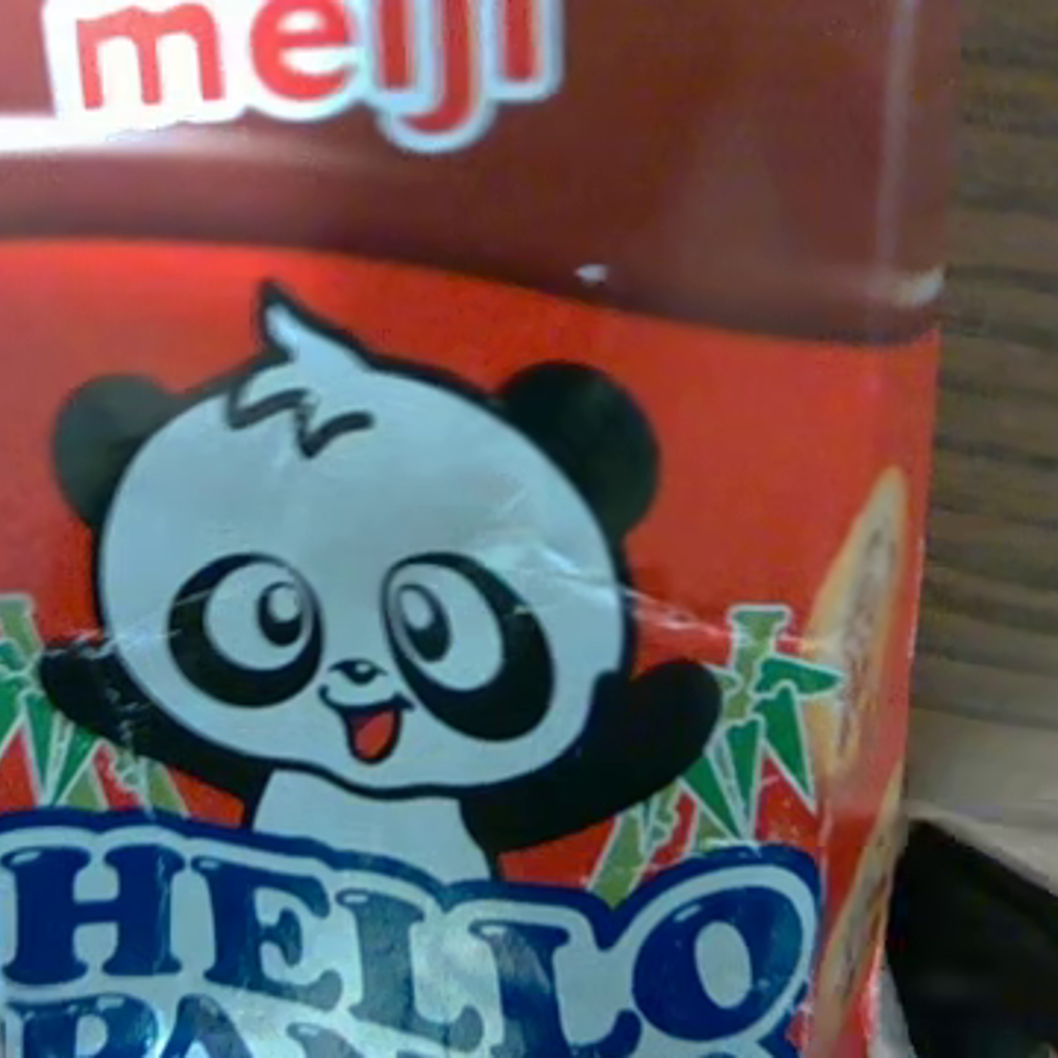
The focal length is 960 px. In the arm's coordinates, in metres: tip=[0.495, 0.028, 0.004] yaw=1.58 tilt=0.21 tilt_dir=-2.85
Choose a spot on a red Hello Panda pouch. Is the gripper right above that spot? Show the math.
Red Hello Panda pouch: pixel (377, 589)
Going straight down, the gripper lands at: (442, 809)
Offset right in the picture: about -0.001 m
Offset up in the picture: about 0.041 m
Picture right, in the arm's axes = (cos(yaw), sin(yaw)) = (cos(1.58), sin(1.58)) = (-0.009, 1.000)
Picture up, in the arm's axes = (-sin(yaw), cos(yaw)) = (-1.000, -0.009)
Move = offset right * picture right + offset up * picture up = -0.001 * (-0.009, 1.000) + 0.041 * (-1.000, -0.009) = (-0.041, -0.001) m
Goal = tip + move = (0.495, 0.028) + (-0.041, -0.001) = (0.454, 0.027) m
Distance to move = sqrt((-0.041)^2 + (-0.001)^2) = 0.041 m
Lined up (within 0.02 m)? 0.041 >= 0.02, so no
